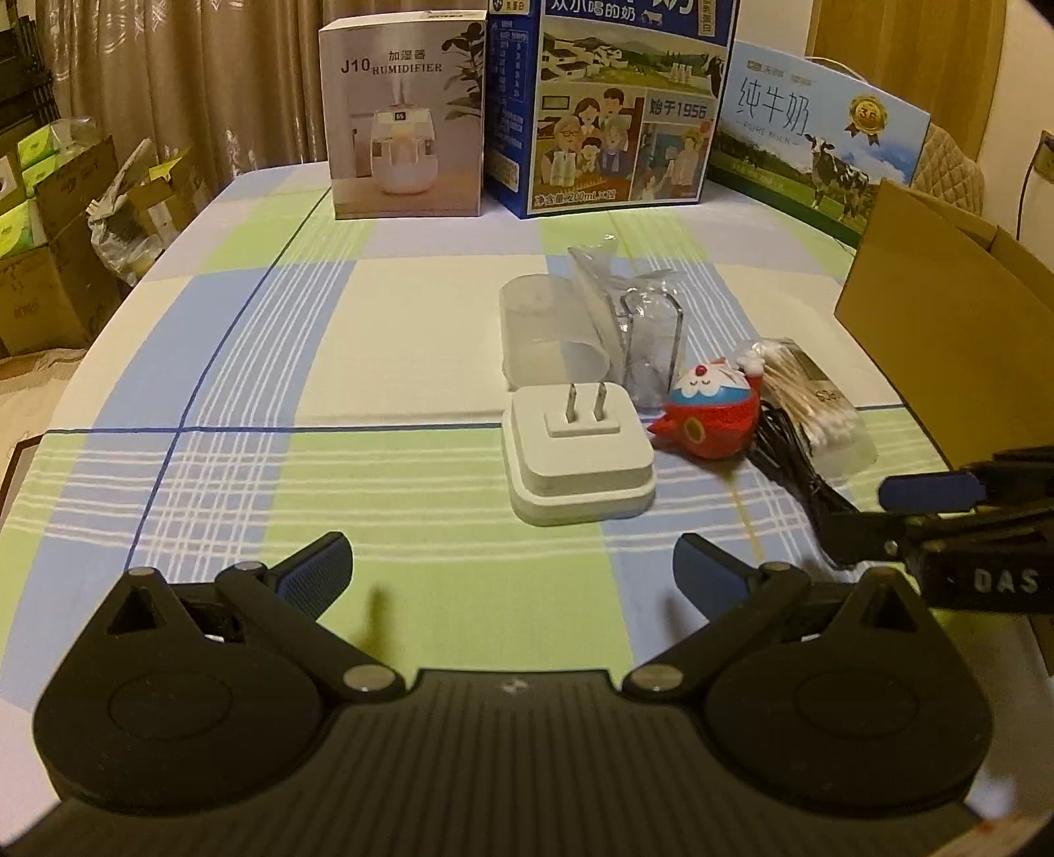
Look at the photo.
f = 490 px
Is the white plug adapter too wide to fit between gripper fingers opened all the way to 5.1 inches?
=> no
Is the tall blue milk carton case near column 601, row 96 at a smaller or larger distance from the camera than the white plug adapter? Say closer or farther.
=> farther
Taking the white plug adapter as the fixed target, in which direction, right or left, must the cardboard box near column 909, row 284 travel within the frame?
=> left
